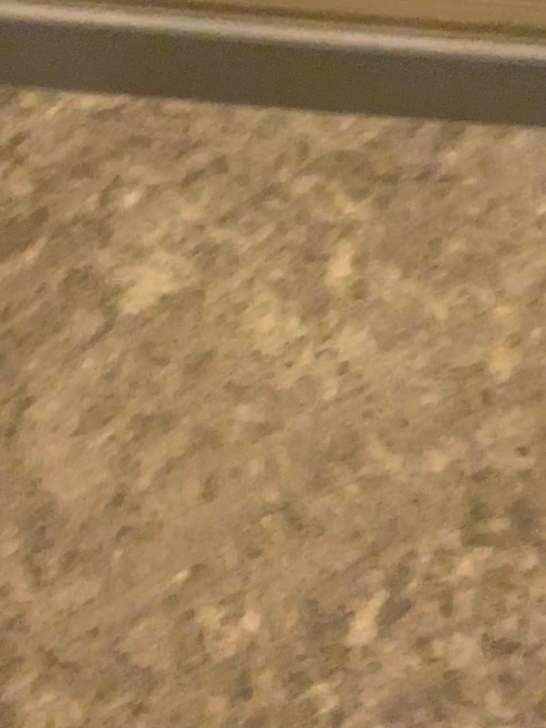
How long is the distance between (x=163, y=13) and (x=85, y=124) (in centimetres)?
47

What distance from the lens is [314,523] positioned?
2.30 metres

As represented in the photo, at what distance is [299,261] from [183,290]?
0.37 metres

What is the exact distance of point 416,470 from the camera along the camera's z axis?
95.9 inches

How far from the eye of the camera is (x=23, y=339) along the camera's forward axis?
2.71 m

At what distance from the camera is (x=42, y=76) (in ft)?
11.9

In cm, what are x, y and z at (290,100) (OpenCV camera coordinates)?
(6, -94, 362)

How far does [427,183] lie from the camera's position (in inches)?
134

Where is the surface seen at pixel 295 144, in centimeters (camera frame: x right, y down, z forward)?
(8, -75, 351)

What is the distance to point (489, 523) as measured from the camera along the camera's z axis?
2327mm

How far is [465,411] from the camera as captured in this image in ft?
8.50

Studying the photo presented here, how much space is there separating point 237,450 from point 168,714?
672 mm

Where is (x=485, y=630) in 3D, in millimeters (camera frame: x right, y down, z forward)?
(426, 533, 2116)

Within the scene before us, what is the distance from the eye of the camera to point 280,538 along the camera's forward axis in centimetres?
226

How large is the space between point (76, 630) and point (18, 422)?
1.98 ft

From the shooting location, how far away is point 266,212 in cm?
321
